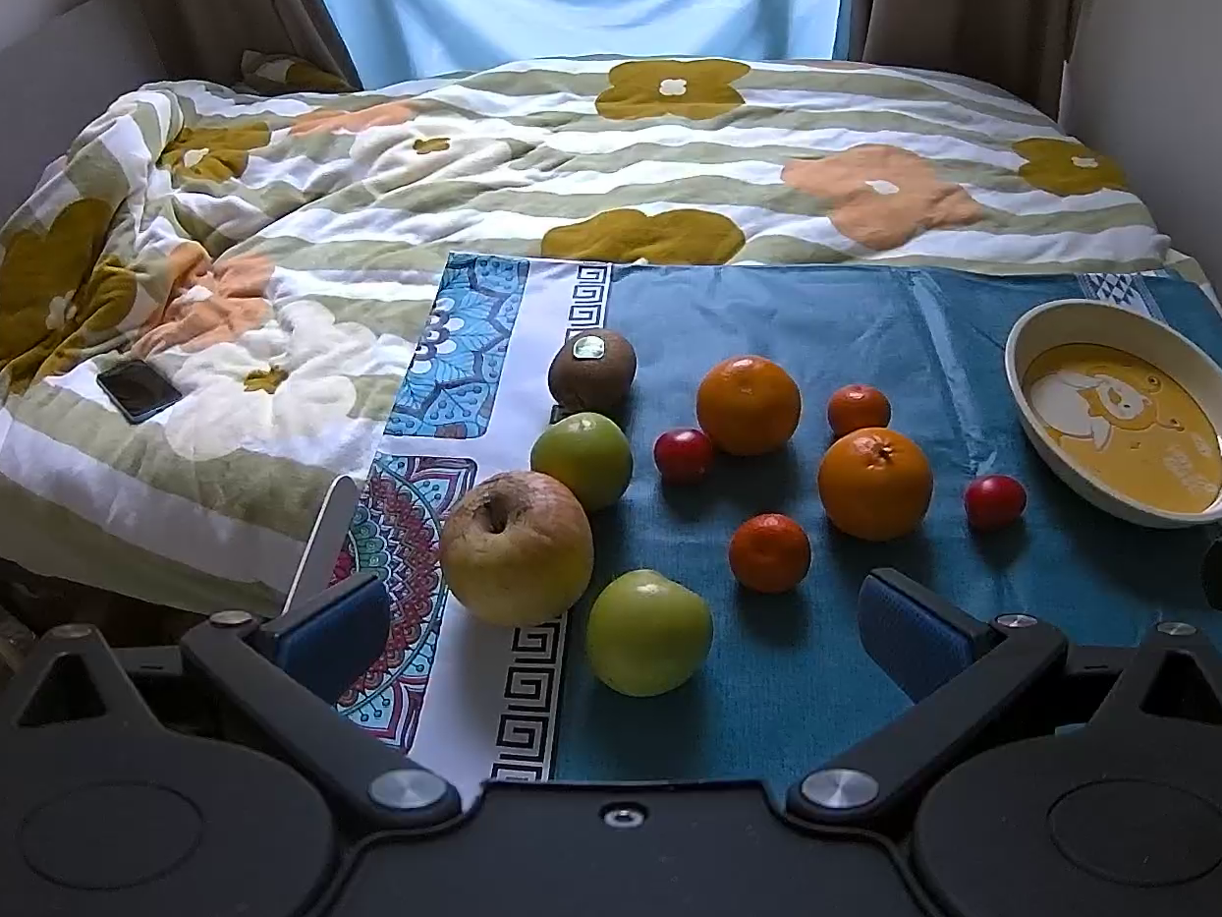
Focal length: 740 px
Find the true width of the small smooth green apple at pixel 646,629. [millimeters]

54 mm

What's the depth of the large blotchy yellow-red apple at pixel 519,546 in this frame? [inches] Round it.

12 in

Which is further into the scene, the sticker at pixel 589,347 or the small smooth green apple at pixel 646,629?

the sticker

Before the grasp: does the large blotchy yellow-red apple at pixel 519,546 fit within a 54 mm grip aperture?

no

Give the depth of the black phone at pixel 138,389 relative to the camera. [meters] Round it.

0.78 m

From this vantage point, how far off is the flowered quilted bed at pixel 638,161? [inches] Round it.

43 in

